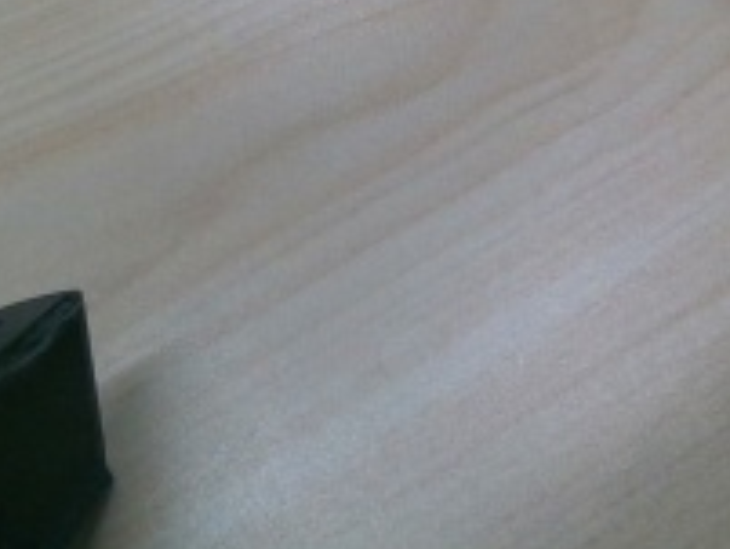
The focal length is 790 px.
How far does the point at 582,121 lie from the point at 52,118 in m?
0.083

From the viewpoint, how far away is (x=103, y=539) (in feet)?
0.321

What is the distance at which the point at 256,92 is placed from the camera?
126 mm

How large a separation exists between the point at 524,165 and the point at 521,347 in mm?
29

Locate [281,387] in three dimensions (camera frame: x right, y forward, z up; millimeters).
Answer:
(-11, 105, -15)

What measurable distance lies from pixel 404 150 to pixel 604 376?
0.044m

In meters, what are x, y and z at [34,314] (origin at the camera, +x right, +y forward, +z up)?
(-0.033, 0.080, -0.004)

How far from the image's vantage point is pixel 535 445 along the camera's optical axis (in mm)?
100

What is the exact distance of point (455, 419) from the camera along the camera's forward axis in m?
0.102

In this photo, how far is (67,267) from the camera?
0.114m

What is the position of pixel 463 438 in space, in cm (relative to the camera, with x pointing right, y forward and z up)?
(1.3, 10.1, -2.1)

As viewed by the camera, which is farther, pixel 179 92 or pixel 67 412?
pixel 179 92

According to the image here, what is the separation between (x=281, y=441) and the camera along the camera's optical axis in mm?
102

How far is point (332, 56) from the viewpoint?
0.422 ft

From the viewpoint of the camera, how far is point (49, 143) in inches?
4.85

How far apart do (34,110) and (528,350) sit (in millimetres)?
85

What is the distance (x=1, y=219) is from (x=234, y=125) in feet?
0.120

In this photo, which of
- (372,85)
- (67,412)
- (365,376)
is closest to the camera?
(67,412)

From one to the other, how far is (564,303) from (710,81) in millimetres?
47

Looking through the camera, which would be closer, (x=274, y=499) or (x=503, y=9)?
(x=274, y=499)

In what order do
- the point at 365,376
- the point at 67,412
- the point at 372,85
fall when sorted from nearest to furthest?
the point at 67,412 → the point at 365,376 → the point at 372,85

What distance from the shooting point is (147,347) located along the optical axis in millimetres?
108

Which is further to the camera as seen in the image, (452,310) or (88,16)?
(88,16)
